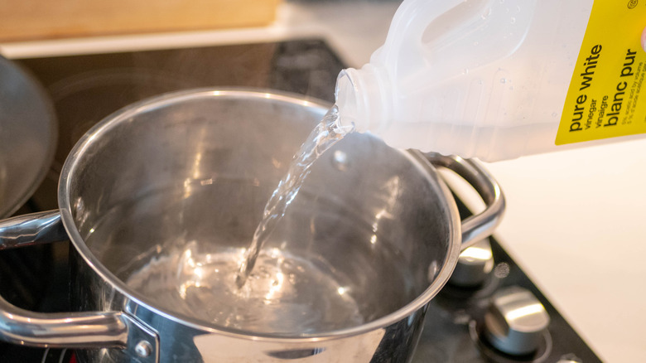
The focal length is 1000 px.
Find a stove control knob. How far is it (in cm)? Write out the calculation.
Position in the image: (515, 321)
Endpoints: (512, 287), (518, 355)
Span in pixels = √((518 - 512)² + (355 - 287)²) = 68 px
Actual span ≈ 4.4 cm
Distance from the camera = focal length × actual span / span in pixels = 1000 × 4.4 / 68 = 64.7 cm
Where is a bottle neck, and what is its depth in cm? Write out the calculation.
Position in the image: (364, 99)
Endpoints: (358, 70), (372, 132)
Span in pixels = √((372 - 358)² + (132 - 70)²) = 64 px
Actual span ≈ 3.7 cm
Distance from the camera = focal length × actual span / span in pixels = 1000 × 3.7 / 64 = 57.8 cm
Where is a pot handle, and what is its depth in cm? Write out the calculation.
Position in the image: (482, 188)
Endpoints: (455, 155), (491, 233)
Span in pixels = √((491 - 455)² + (233 - 155)²) = 86 px
Actual span ≈ 5.4 cm
Distance from the camera = focal length × actual span / span in pixels = 1000 × 5.4 / 86 = 62.8 cm
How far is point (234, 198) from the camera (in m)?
0.72
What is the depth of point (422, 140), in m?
0.60
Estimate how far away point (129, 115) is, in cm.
64.7
